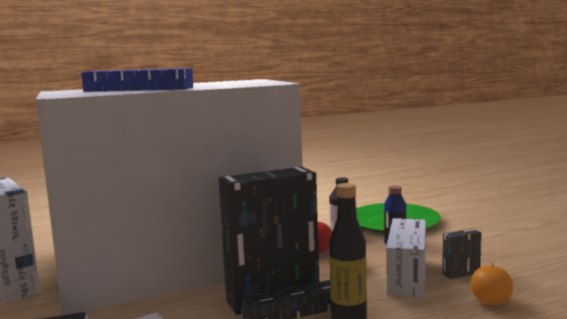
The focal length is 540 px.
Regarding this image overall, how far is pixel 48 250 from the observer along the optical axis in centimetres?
129.7

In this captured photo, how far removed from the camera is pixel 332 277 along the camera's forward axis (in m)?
0.874

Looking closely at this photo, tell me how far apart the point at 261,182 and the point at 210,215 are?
17.3 cm

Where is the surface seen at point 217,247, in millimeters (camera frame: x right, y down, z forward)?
(-127, 171, 1052)

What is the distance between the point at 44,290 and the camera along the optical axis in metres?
1.079

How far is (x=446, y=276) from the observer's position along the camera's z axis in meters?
1.048

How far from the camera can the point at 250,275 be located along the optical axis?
93.4cm

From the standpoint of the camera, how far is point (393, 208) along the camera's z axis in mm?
1204

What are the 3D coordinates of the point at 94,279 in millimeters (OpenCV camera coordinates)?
(-334, 212, 977)

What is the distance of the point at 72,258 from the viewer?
95.6cm

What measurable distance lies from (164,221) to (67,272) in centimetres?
18.2

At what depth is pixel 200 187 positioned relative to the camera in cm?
101.9

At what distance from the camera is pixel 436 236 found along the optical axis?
127.1 cm

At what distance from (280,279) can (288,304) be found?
0.200 feet

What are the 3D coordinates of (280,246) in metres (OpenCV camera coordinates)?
(-0.005, 0.152, 0.947)
